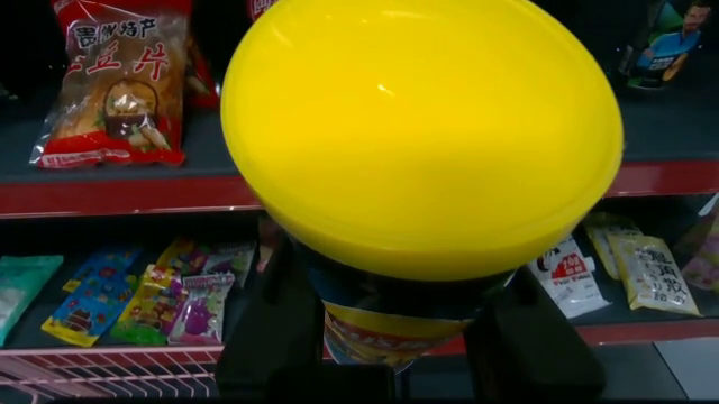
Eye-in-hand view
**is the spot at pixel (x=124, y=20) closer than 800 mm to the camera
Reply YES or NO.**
YES

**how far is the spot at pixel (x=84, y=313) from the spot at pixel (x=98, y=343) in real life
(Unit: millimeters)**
about 84 mm

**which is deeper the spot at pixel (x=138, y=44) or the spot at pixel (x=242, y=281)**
the spot at pixel (x=242, y=281)

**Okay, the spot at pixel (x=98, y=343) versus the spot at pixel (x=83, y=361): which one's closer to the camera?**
the spot at pixel (x=83, y=361)

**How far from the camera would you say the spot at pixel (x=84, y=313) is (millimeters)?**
about 741 mm

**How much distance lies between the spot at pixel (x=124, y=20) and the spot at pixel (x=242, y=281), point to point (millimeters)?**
about 514 mm

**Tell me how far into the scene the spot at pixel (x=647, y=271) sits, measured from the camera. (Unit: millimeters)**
about 781 mm

